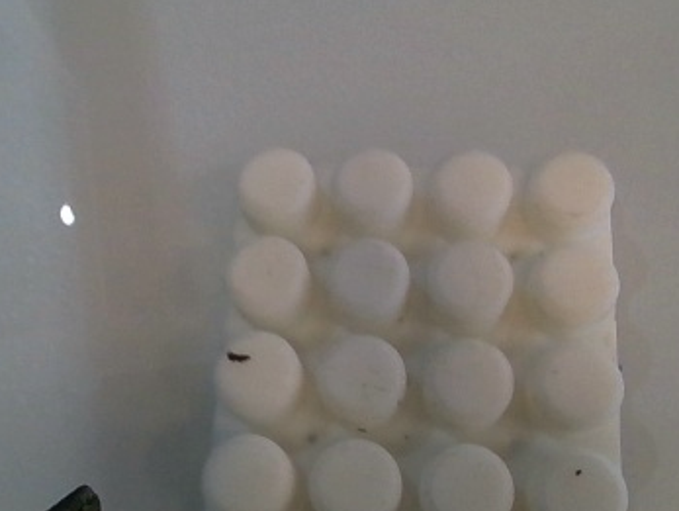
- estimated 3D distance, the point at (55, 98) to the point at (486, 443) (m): 0.215
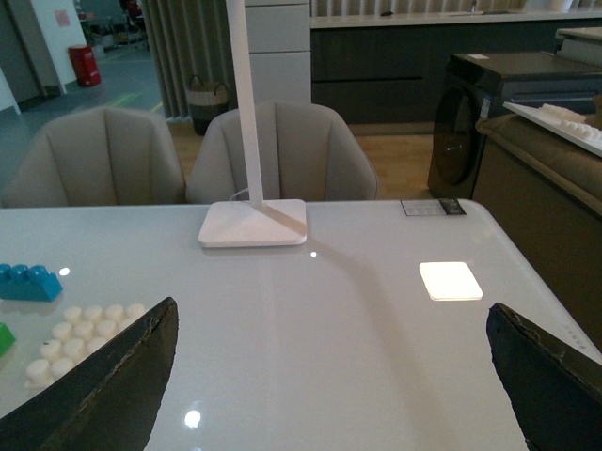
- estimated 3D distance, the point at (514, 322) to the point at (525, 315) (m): 0.594
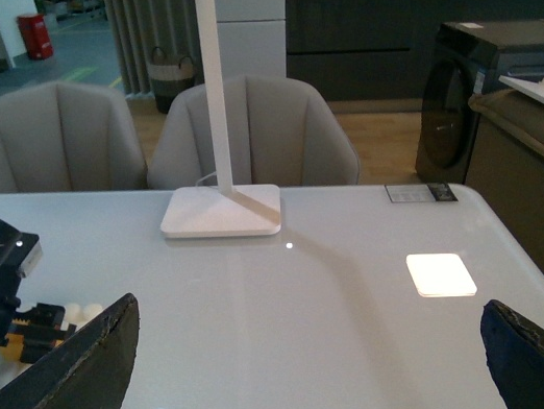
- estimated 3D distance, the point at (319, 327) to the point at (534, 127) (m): 1.241
